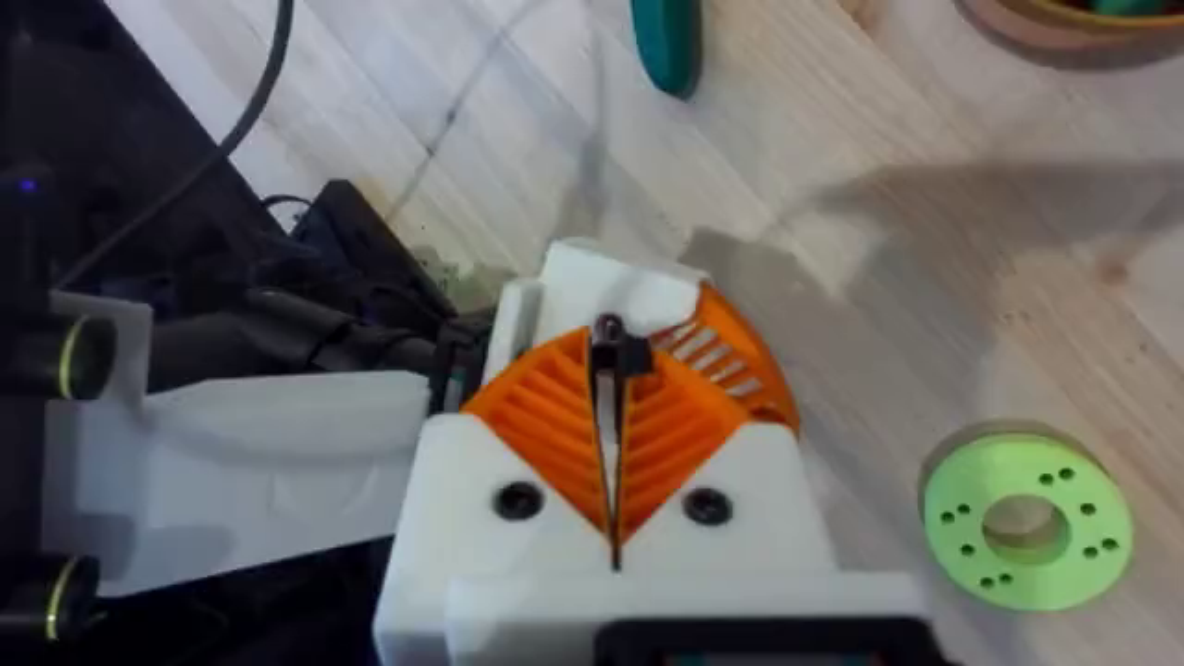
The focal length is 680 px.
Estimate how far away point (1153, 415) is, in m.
0.32
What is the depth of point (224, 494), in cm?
18.7
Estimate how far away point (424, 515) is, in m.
0.13
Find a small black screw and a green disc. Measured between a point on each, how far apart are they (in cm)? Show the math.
Small black screw: at (705, 502), depth ≈ 13.6 cm
Green disc: at (1042, 572), depth ≈ 33.2 cm
Difference in the image plane ≈ 21.5 cm
Depth difference = 33.2 − 13.6 = 19.6 cm
Straight-line distance = √(difference in the image plane² + depth difference²) = √(21.5² + 19.6²) = 29.1 cm
